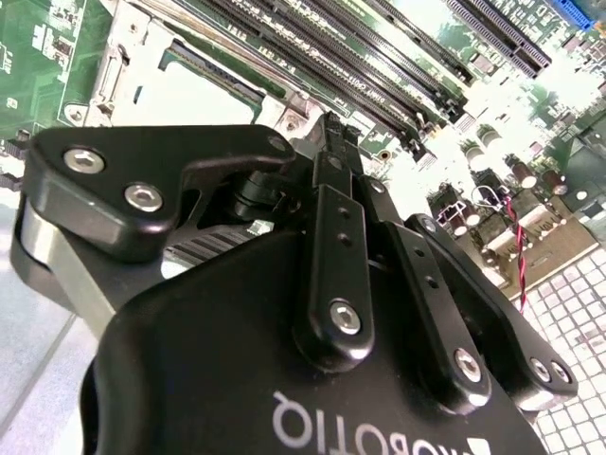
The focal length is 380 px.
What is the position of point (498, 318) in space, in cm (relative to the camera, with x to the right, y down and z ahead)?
(5.3, 2.5, 10.0)

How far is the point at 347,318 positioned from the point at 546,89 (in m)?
0.14

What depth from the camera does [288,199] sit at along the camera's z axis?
0.11m

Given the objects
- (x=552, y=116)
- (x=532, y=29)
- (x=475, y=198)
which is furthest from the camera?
(x=475, y=198)

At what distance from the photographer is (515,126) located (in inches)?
6.32

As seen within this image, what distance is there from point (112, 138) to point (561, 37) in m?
0.16

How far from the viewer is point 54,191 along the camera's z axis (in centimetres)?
6.8

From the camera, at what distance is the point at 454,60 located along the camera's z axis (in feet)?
0.47

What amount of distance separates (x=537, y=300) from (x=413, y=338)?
11.9 cm

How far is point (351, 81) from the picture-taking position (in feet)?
0.49

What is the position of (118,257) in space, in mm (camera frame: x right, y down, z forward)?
(-35, 6, 72)

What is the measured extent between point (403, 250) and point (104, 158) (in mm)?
73

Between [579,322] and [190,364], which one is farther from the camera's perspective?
[579,322]

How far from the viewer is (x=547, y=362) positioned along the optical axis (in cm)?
9.3

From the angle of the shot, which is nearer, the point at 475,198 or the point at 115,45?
the point at 115,45

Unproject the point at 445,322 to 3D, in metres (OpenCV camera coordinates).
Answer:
(0.031, 0.021, 0.081)

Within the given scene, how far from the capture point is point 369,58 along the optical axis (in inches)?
5.68

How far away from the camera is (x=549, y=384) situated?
8.6 centimetres

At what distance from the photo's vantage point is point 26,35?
0.15 metres

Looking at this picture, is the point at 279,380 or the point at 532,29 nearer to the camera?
the point at 279,380

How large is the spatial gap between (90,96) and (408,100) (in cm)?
13.5

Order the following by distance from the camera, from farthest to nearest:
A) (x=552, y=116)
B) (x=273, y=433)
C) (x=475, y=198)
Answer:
(x=475, y=198), (x=552, y=116), (x=273, y=433)

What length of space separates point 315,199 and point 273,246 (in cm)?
2.0
